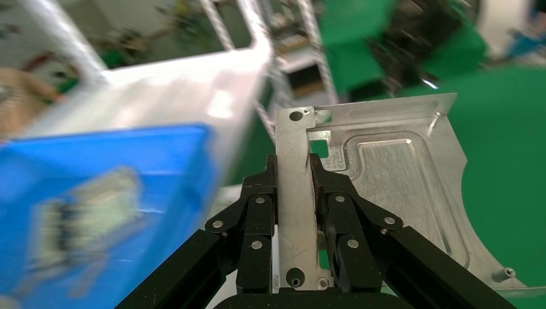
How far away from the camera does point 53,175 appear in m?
0.444

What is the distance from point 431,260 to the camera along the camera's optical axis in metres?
0.087

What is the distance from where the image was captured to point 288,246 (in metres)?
0.130

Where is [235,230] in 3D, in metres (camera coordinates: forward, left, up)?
(0.108, 0.015, -0.028)

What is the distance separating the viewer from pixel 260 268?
8.6 cm

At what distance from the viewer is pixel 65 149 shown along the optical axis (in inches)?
15.53

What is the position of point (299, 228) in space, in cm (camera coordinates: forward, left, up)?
(13.5, -1.2, -3.4)

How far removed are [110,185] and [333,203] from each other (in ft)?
1.166

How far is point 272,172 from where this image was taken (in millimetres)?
144

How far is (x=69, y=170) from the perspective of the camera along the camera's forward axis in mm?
429

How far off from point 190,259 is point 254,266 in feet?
0.067

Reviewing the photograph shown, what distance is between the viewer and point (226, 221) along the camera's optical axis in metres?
0.108

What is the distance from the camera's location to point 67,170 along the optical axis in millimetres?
431

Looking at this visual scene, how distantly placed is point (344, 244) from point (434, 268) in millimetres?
27

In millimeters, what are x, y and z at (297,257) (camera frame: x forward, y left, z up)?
(127, -11, -45)
